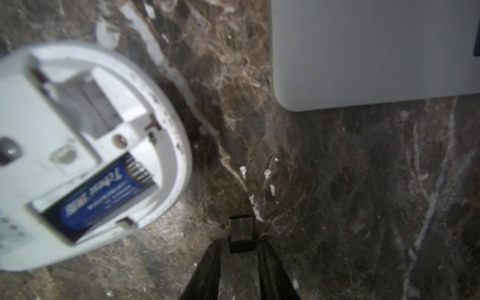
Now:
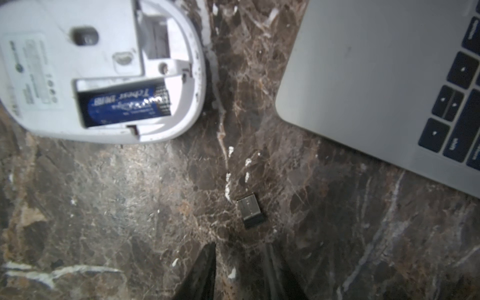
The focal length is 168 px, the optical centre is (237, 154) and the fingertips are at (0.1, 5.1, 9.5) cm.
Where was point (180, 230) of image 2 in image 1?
[225, 271]
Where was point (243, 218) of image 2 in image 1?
[285, 231]
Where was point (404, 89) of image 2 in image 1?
out of view
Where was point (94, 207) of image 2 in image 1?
[131, 289]
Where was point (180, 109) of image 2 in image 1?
[166, 175]
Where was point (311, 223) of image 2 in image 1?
[361, 202]
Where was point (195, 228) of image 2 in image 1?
[240, 262]
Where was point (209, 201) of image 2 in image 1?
[242, 232]
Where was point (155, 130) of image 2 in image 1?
[151, 209]
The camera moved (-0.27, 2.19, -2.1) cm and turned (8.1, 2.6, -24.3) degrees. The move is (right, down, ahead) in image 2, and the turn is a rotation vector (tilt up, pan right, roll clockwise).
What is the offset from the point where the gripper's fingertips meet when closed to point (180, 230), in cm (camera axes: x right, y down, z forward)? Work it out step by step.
In image 1: (225, 271)
Lens distortion: small
With the camera's turn undone = (225, 271) rotated by (-8.1, -2.6, 24.3) degrees = (157, 292)
Disparity in y = 292 - 230 = 62 px
Pixels from centre = 292 - 154 = 138 px
Depth = (focal length * move down - pixels from centre * move ahead) / disparity = (168 * 2.19 - 138 * (-2.1)) / 62 = (367.92 - (-289.8)) / 62 = 657.72 / 62 = 10.6 cm
Right of the camera ≈ -3.6 cm
Down from the camera ≈ 4.5 cm
From the fingertips = (right, down, depth) - fingertips = (-3.6, 4.5, 10.6) - (0.1, 5.1, 9.5) = (-3.7, -0.6, 1.1) cm
Between the fingers? maybe
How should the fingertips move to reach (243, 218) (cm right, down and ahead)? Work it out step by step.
In image 1: (285, 231)
Lens distortion: small
With the camera's turn undone = (285, 231) rotated by (-8.1, -2.6, 24.3) degrees = (237, 273)
Disparity in y = 273 - 218 = 55 px
Pixels from centre = 273 - 154 = 119 px
Depth = (focal length * move down - pixels from centre * move ahead) / disparity = (168 * 2.19 - 119 * (-2.1)) / 55 = (367.92 - (-249.9)) / 55 = 617.82 / 55 = 11.2 cm
Right of the camera ≈ 0.4 cm
Down from the camera ≈ 4.0 cm
From the fingertips = (right, down, depth) - fingertips = (0.4, 4.0, 11.2) - (0.1, 5.1, 9.5) = (0.3, -1.1, 1.7) cm
Between the fingers? no
